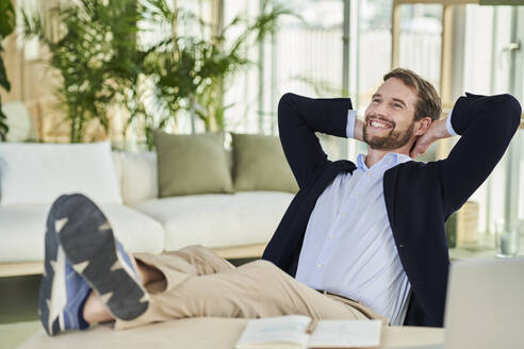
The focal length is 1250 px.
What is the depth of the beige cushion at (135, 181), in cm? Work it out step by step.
Endpoints: (133, 152), (133, 204)
Real span ≈ 27.2 cm
Span in the image = 204 - 152 = 52 px
Depth = focal length × real span / span in the image = 1250 × 27.2 / 52 = 653.8 cm
